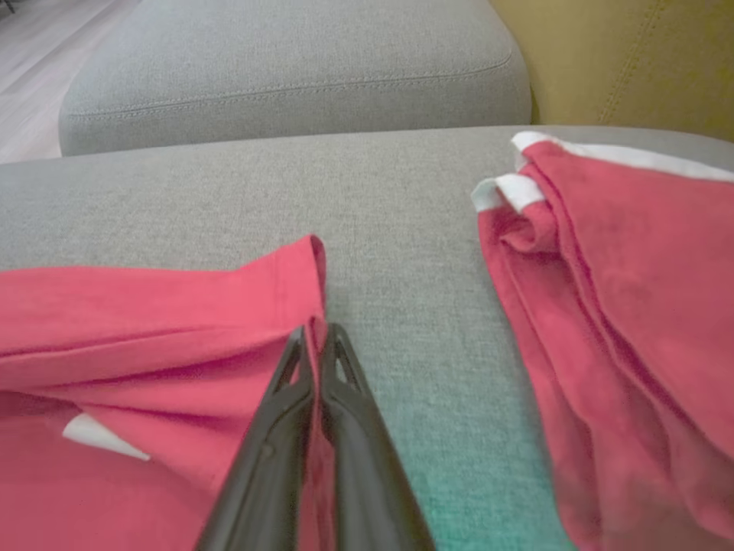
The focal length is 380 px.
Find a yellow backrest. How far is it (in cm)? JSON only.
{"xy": [664, 61], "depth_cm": 27.7}
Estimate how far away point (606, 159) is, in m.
0.139
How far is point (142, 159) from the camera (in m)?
0.259
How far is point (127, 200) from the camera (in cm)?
21.8
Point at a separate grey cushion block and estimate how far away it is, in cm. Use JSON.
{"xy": [297, 68], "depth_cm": 37.6}
